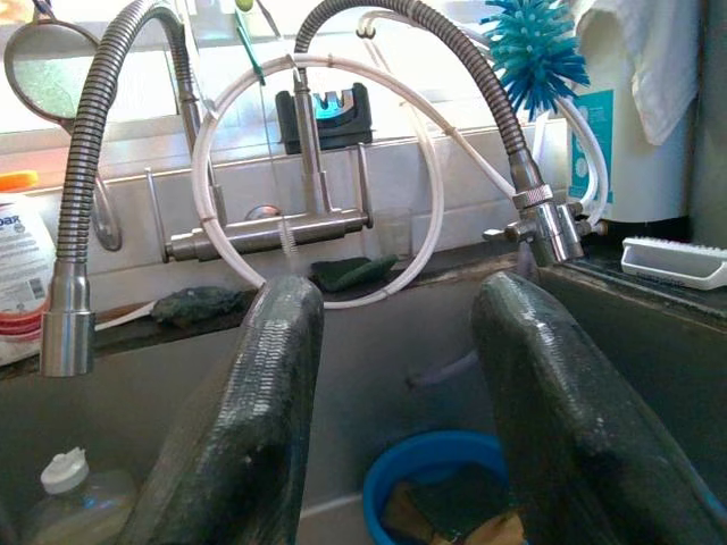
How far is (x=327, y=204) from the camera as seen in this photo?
410 millimetres

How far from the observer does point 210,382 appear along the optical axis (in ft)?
0.210

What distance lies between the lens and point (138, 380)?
1.205 feet

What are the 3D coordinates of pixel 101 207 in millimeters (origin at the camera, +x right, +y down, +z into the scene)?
(-233, -55, 393)

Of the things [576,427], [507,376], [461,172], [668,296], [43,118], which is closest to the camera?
[576,427]

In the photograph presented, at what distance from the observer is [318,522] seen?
1.416 ft

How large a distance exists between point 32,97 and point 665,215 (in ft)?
1.774

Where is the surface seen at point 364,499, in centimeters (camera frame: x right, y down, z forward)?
(-0.3, 20.5, 40.1)

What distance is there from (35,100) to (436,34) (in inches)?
12.82

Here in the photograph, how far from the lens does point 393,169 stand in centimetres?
45.6

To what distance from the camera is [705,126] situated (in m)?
0.349

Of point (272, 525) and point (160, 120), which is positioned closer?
point (272, 525)

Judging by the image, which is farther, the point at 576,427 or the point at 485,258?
the point at 485,258

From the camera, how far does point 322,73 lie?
1.397 feet

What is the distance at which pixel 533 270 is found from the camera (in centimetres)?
44.1

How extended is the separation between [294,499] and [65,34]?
0.442 meters

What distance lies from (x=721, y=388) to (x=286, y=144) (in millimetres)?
385

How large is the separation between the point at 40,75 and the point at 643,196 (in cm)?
51.6

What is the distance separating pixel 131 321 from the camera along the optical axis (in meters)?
0.399

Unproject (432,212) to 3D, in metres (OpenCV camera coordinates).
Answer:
(0.065, -0.057, 0.452)

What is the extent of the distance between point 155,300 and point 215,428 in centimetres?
40.4

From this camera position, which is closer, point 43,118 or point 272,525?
point 272,525

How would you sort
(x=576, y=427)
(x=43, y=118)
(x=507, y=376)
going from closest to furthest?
(x=576, y=427) < (x=507, y=376) < (x=43, y=118)
